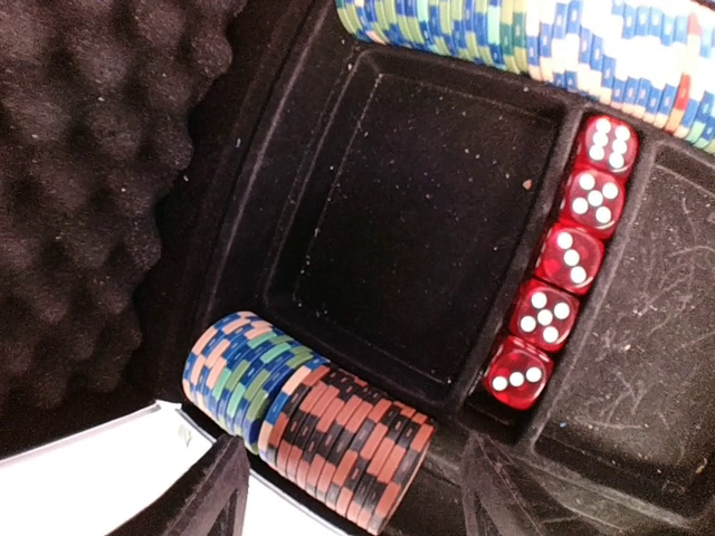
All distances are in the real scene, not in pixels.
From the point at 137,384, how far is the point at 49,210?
0.245 ft

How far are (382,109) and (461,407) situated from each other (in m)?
0.101

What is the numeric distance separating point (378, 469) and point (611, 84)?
11.7 cm

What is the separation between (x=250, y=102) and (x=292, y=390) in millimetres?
88

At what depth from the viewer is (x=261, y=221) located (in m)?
0.117

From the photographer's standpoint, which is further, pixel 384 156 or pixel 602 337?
pixel 384 156

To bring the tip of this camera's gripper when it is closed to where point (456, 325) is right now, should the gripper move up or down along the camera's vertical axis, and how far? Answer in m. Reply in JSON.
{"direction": "up", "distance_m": 0.032}

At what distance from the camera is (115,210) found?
0.325 feet

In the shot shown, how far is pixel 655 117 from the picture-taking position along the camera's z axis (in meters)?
0.075

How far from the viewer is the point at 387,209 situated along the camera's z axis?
12.6 centimetres

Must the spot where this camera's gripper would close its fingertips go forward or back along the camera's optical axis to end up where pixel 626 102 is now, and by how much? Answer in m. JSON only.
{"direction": "back", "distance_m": 0.017}

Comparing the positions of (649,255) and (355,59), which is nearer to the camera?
(649,255)

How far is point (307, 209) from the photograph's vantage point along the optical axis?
12.9 centimetres

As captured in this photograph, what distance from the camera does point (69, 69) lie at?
6.7 cm

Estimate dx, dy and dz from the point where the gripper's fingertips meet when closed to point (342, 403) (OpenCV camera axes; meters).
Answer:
(-0.004, -0.013, 0.006)

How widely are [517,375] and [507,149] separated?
0.068 m

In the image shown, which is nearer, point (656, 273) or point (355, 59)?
point (656, 273)

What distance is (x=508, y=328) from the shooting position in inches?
3.96

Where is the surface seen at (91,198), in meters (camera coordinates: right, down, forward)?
(-0.075, -0.018, 0.090)

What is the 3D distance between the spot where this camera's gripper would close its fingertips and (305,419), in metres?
0.017

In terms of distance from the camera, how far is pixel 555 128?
0.101 m

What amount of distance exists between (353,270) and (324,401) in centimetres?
4.7

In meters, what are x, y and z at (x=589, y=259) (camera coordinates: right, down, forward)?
(0.062, -0.001, 0.087)

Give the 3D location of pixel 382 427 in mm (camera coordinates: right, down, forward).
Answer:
(7, 44, 95)

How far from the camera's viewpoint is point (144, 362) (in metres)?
0.123
